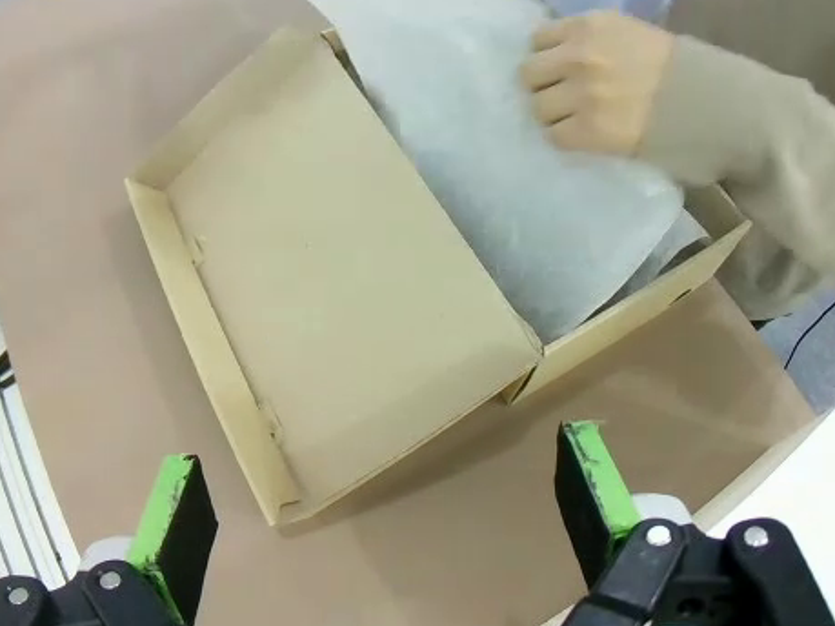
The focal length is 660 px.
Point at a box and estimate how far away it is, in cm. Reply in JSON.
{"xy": [346, 328], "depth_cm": 47.9}
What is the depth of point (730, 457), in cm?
47.6
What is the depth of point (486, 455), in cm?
48.4
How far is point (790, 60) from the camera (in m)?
0.45
